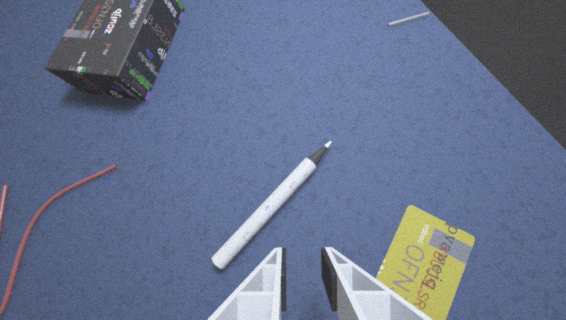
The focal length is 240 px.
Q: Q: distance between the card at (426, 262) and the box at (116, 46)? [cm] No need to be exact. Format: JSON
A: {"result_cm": 35}
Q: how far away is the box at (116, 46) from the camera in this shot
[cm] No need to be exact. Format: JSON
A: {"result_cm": 24}
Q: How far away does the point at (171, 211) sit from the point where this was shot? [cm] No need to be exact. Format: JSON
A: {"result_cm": 23}
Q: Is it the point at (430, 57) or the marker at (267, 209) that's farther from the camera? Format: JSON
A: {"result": "point at (430, 57)"}
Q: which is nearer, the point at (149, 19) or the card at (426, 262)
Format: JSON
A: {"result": "card at (426, 262)"}
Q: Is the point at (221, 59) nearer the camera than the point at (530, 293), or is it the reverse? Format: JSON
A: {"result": "point at (530, 293)"}
